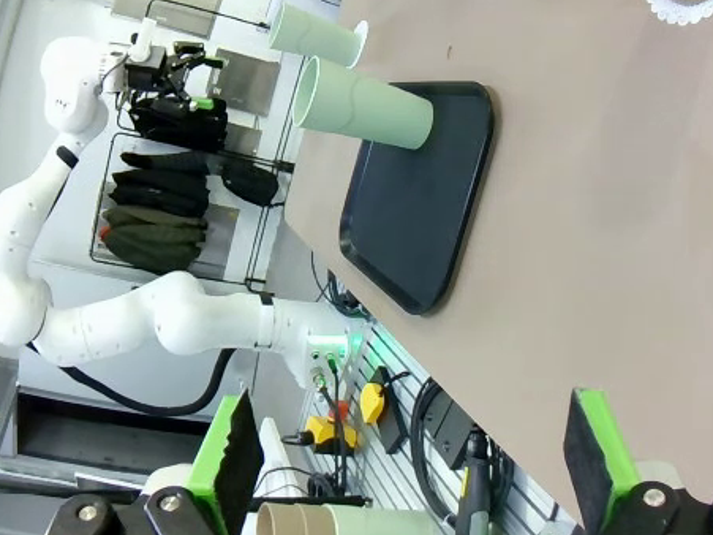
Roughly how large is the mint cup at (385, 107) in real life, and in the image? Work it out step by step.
Actual span ≈ 17.0 cm
Edge pixels: (298, 90), (433, 117)
Apparent span = √((433 − 298)² + (117 − 90)²) = 138 px
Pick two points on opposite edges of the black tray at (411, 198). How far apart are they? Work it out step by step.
Actual span ≈ 26.5 cm
Edge pixels: (383, 290), (444, 82)
Apparent span = √((444 − 383)² + (290 − 82)²) = 217 px
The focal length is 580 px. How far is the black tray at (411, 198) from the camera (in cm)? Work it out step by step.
Distance from the camera = focal length × actual span / apparent span = 580 × 26.5 / 217 = 70.8 cm
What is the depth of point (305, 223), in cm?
109.5
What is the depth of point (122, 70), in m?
0.871
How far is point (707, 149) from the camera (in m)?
0.344
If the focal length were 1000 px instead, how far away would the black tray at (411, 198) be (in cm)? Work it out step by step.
Distance from the camera = focal length × actual span / apparent span = 1000 × 26.5 / 217 = 122.1 cm
